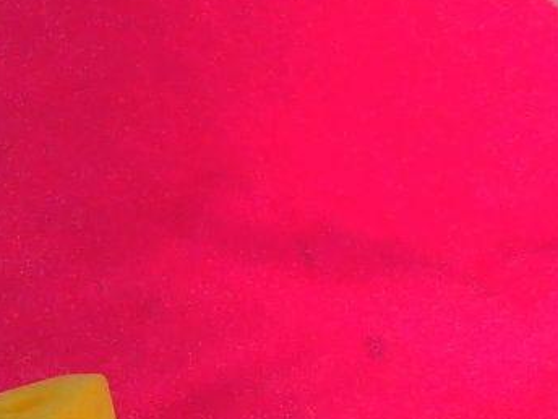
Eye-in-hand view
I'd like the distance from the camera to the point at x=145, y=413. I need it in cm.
about 18.5 centimeters

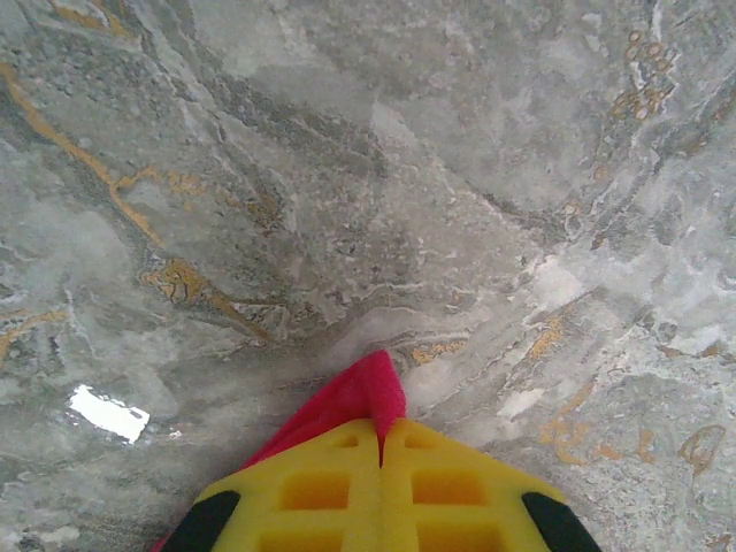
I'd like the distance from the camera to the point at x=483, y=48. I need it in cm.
about 8.4 centimeters

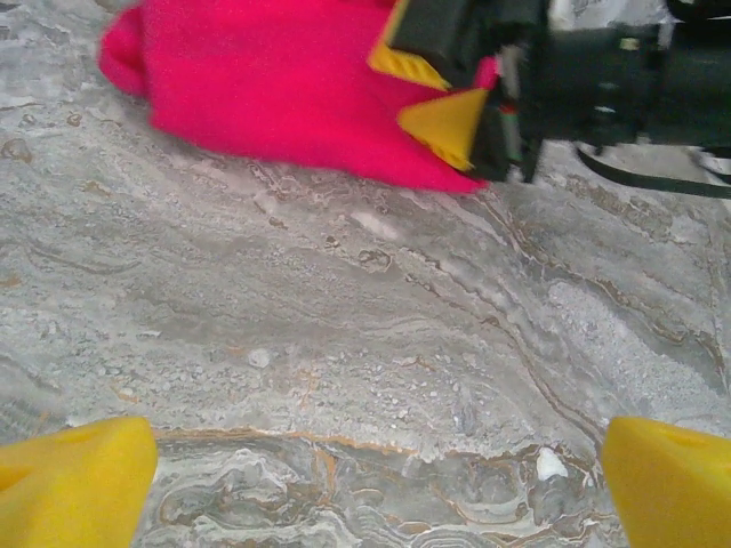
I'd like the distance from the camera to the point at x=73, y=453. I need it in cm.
about 7.4 centimeters

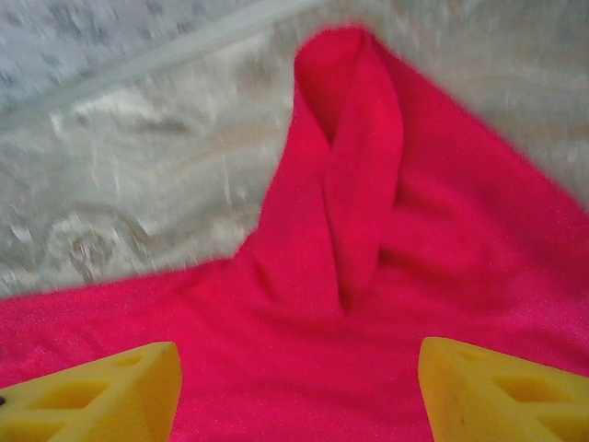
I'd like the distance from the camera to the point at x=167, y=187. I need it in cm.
about 27.4 centimeters

